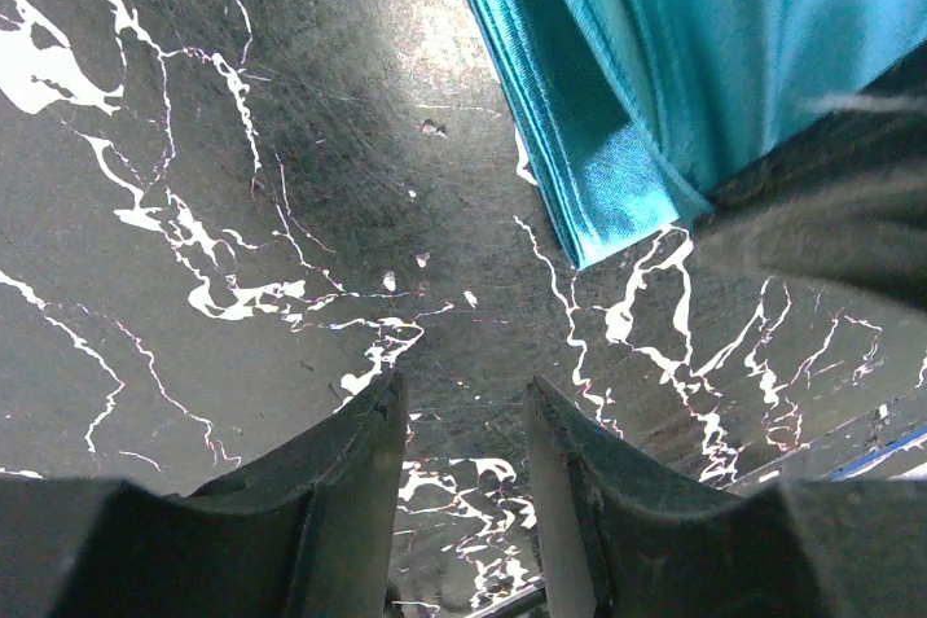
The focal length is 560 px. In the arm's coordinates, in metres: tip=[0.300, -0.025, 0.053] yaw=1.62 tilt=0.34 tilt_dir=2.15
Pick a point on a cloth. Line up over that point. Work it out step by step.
Cloth: pixel (662, 86)
Where the gripper would land: (427, 292)
Gap right in the picture ≈ 0.061 m
Gap up in the picture ≈ 0.063 m
Picture right, in the arm's axes = (cos(yaw), sin(yaw)) = (cos(1.62), sin(1.62)) = (-0.049, 0.999)
Picture up, in the arm's axes = (-sin(yaw), cos(yaw)) = (-0.999, -0.049)
Move = gap right × picture right + gap up × picture up = 0.061 × (-0.049, 0.999) + 0.063 × (-0.999, -0.049) = (-0.066, 0.058) m
Goal = tip + move = (0.300, -0.025) + (-0.066, 0.058) = (0.234, 0.033) m
Length of the move = √((-0.066)² + 0.058²) = 0.088 m
Lined up before the move (within 0.02 m)? 0.088 ≥ 0.02, so no
